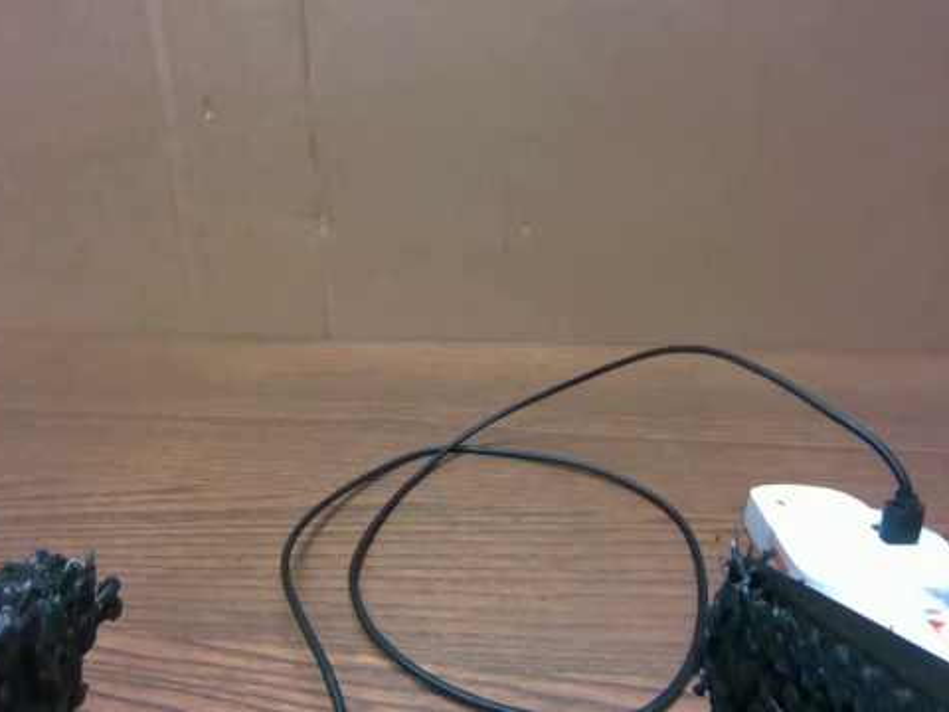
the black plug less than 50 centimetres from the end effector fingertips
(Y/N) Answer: Y
